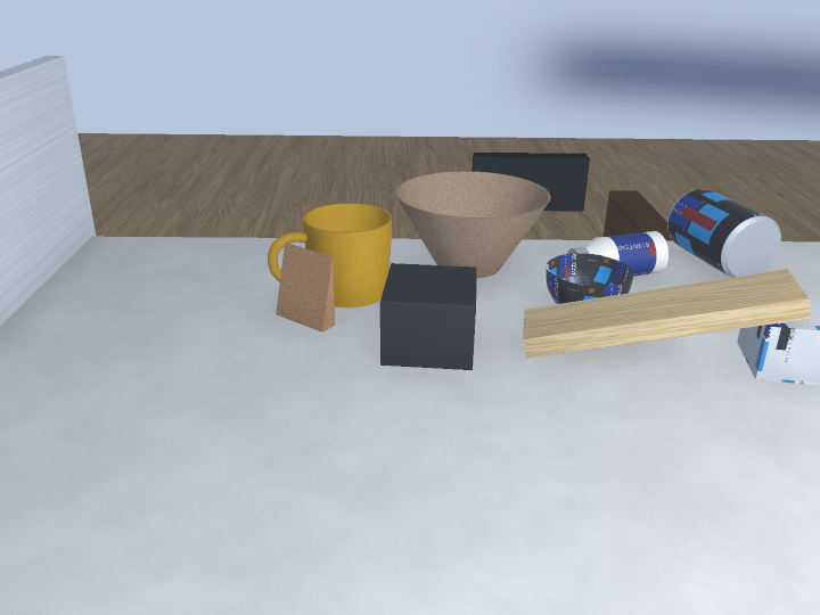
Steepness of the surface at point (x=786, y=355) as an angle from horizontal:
90°
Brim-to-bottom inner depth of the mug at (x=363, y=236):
76 mm
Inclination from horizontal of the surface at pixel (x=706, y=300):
15°
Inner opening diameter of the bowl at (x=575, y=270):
80 mm
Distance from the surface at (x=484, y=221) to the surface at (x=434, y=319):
160 mm
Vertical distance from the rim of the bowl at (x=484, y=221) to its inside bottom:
77 mm
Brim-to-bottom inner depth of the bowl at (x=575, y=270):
37 mm
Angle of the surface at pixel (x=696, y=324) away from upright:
0°
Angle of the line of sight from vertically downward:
64°
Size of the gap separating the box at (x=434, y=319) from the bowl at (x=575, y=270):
80 mm
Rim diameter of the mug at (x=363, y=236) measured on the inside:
85 mm
